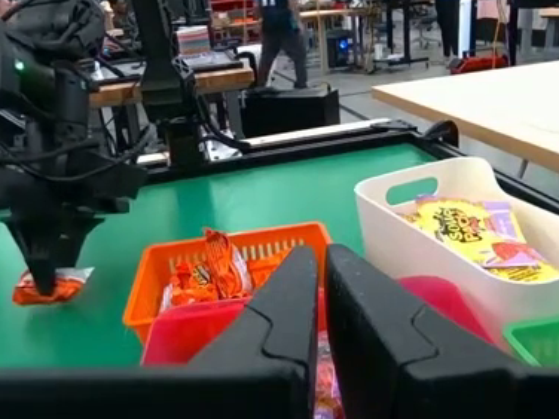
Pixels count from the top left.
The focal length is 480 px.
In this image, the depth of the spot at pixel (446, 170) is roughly 45.3 cm.
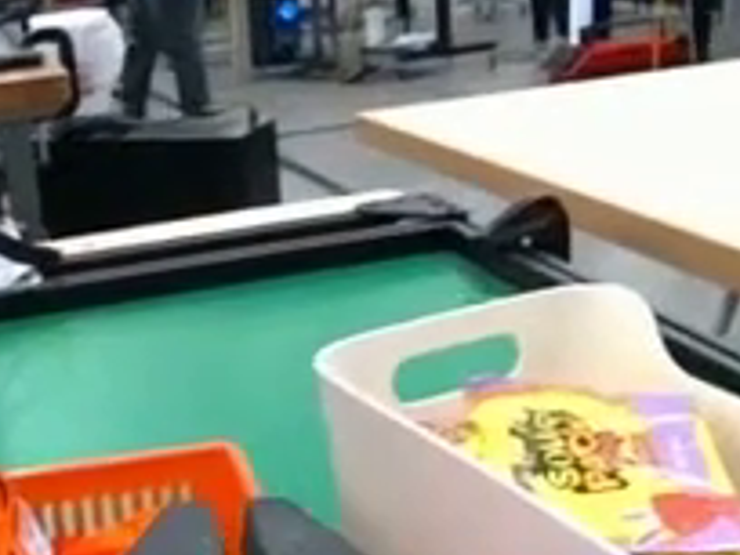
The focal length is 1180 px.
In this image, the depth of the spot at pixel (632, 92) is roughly 121.6 cm.
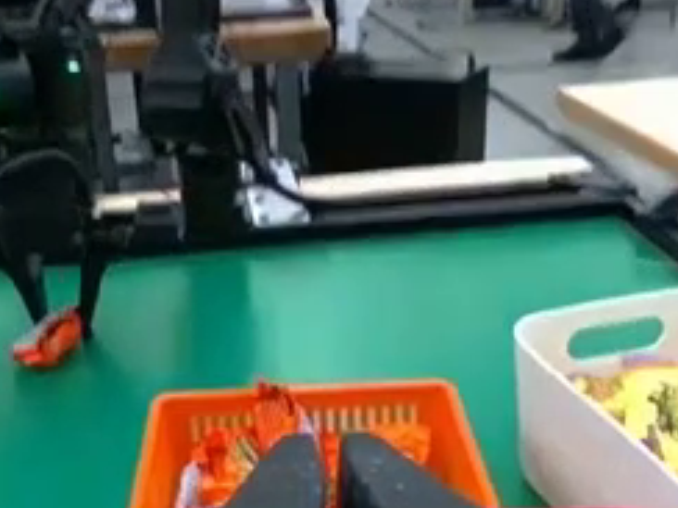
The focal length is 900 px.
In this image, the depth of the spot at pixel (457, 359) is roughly 60.0 cm.
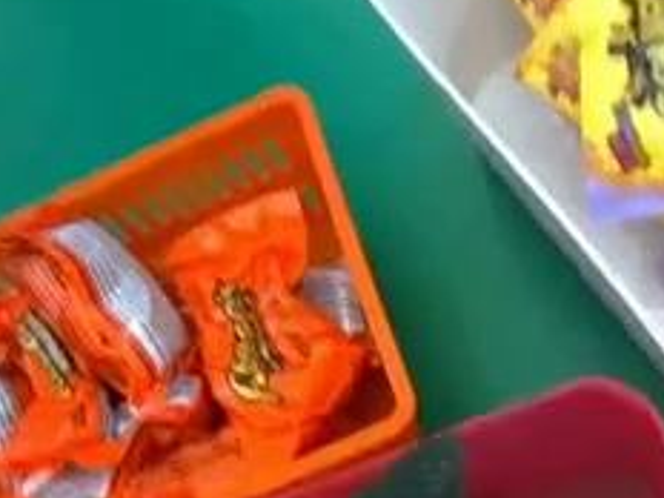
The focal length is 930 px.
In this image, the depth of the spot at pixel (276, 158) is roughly 30.2 cm.
